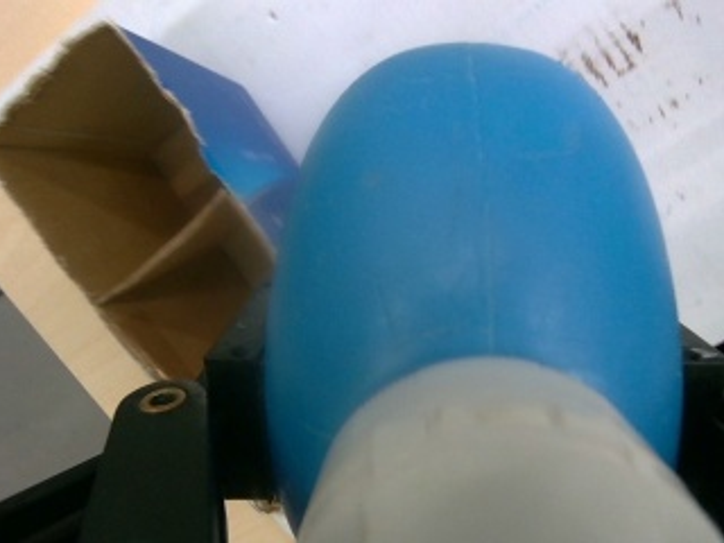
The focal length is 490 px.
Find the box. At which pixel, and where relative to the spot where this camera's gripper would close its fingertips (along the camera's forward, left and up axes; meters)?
[55, 168], offset (0.184, 0.195, 0.068)

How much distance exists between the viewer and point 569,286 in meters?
0.064

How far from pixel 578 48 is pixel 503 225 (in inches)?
13.87

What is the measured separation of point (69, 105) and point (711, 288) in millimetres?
459

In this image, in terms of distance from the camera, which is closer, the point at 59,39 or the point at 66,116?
the point at 66,116

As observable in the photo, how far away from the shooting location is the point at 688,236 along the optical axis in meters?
0.364

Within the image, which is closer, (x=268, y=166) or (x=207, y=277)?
(x=268, y=166)

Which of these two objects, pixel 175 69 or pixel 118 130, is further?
pixel 118 130

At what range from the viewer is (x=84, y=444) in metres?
1.316

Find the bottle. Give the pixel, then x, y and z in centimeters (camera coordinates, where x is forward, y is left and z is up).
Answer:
[476,227], at (6.6, -1.6, 0.6)

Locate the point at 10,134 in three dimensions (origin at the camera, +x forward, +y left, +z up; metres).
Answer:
(0.268, 0.185, 0.072)

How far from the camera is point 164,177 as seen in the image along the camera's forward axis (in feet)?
1.349

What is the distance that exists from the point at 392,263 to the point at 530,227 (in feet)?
0.064

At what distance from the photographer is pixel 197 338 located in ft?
1.046

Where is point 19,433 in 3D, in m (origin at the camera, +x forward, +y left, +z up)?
(1.339, 0.903, -0.427)

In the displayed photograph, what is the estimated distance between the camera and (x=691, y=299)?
373mm

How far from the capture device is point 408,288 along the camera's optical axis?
65 millimetres

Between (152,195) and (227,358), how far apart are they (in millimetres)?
338

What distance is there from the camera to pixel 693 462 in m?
0.076
